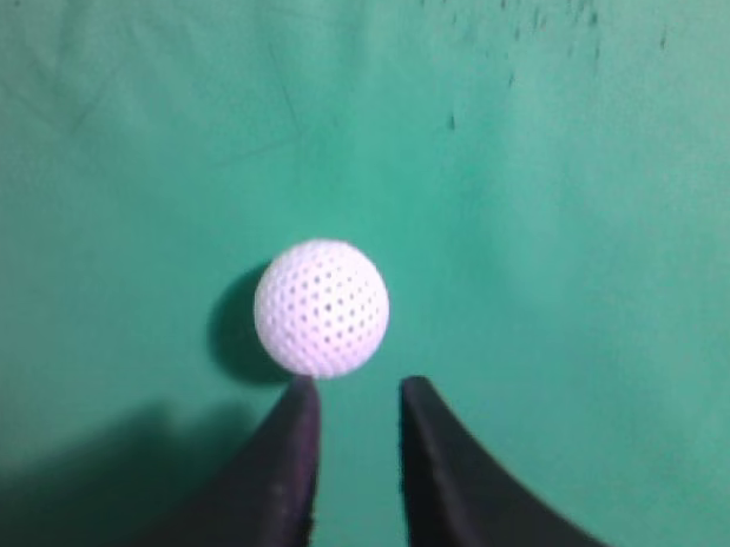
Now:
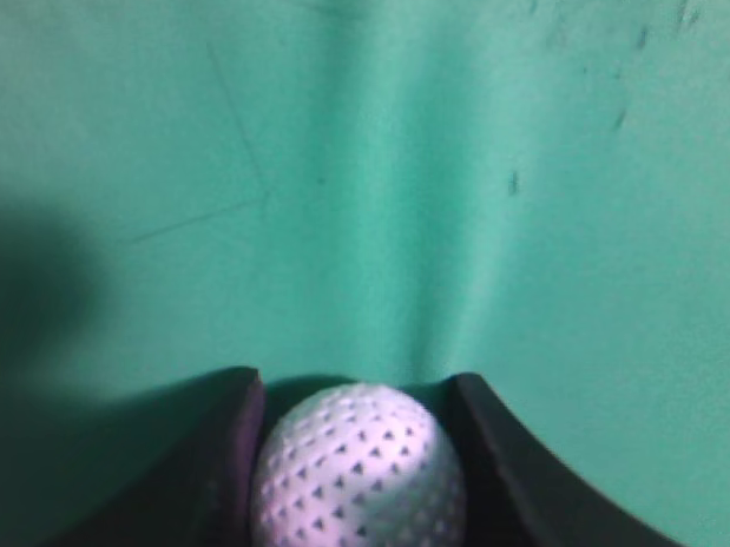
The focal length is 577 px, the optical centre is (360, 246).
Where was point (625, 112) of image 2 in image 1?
[512, 78]
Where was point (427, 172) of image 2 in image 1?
[399, 118]
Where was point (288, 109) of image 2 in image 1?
[315, 80]
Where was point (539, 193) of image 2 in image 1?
[467, 129]
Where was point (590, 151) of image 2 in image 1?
[494, 102]
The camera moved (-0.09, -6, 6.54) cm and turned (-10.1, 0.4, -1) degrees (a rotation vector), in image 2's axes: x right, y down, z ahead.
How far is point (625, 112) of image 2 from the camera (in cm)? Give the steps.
In image 1: (512, 78)
Lens distortion: small
Without the rotation = (512, 78) rotated by (10.1, -0.4, 1) degrees = (522, -36)
Disparity in y = -36 - 112 = -148 px
Pixels from centre = -36 - 246 = -282 px
Depth = (focal length * move down - pixels from centre * move ahead) / disparity = (577 * (-6) - (-282) * 6.54) / (-148) = (-3462 - (-1844.28)) / (-148) = -1617.72 / (-148) = 10.9 cm
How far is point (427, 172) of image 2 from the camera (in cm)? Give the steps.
In image 1: (399, 118)
Lens distortion: small
Without the rotation = (399, 118) rotated by (10.1, -0.4, 1) degrees = (400, 7)
Disparity in y = 7 - 172 = -165 px
Pixels from centre = 7 - 246 = -239 px
Depth = (focal length * move down - pixels from centre * move ahead) / disparity = (577 * (-6) - (-239) * 6.54) / (-165) = (-3462 - (-1563.06)) / (-165) = -1898.94 / (-165) = 11.5 cm
